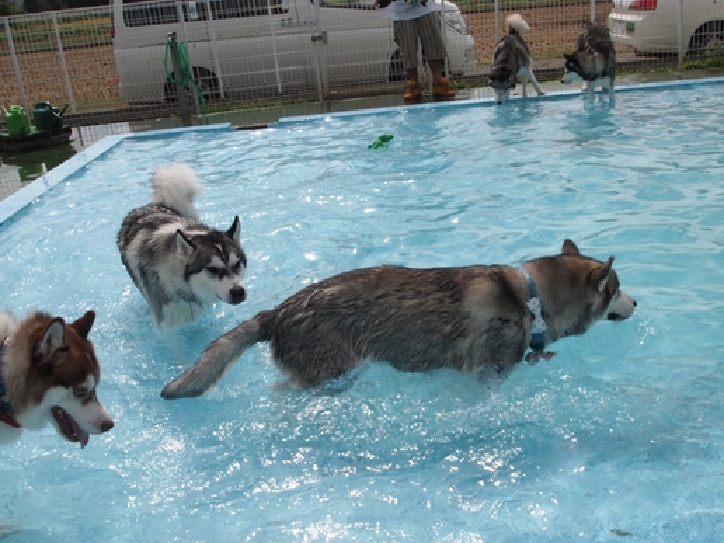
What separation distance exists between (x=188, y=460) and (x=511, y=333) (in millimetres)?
1781

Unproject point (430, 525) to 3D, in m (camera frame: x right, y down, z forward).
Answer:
(0.28, 1.06, 3.12)

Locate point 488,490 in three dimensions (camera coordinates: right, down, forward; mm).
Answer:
(565, 975, 3343)

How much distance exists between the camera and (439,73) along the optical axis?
1262cm

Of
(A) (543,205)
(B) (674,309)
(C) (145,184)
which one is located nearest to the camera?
(B) (674,309)

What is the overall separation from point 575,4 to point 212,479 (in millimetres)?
13448

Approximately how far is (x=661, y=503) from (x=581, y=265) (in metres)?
1.38

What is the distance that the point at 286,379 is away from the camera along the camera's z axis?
4042 millimetres

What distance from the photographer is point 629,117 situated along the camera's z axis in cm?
1026

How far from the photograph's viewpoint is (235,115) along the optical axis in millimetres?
13610

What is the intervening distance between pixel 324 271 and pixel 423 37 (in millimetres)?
7356

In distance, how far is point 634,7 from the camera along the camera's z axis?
13.9 m

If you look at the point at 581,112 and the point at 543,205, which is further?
the point at 581,112

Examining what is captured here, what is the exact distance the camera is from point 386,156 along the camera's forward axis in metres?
9.54

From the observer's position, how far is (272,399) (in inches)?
164

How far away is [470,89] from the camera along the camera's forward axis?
45.3 feet

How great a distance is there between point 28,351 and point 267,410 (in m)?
1.41

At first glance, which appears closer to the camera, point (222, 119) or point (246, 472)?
point (246, 472)

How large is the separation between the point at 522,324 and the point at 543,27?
41.3 ft

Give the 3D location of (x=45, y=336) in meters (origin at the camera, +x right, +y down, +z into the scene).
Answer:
(-1.26, 0.26, 2.99)

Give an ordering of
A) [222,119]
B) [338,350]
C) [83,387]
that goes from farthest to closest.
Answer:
[222,119] → [338,350] → [83,387]

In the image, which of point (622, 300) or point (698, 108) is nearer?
point (622, 300)

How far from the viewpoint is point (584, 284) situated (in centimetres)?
401
